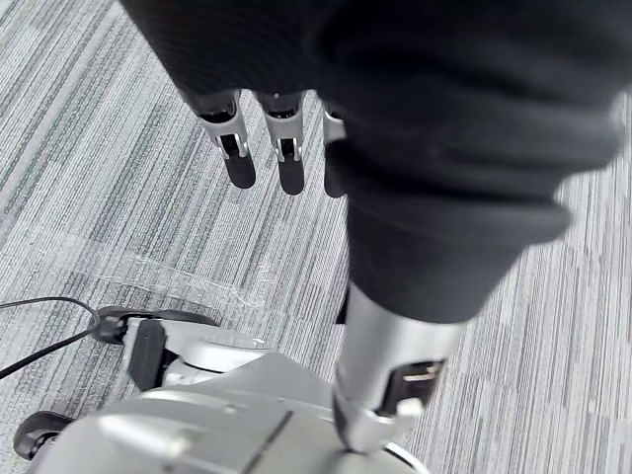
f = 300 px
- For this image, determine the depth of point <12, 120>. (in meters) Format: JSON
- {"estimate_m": 0.491}
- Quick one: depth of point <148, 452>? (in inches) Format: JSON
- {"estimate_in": 4.1}
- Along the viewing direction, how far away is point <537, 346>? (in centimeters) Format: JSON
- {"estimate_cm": 88.5}
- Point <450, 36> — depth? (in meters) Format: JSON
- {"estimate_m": 0.032}
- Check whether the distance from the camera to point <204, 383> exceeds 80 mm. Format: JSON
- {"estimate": true}
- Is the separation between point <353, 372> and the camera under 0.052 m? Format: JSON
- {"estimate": false}
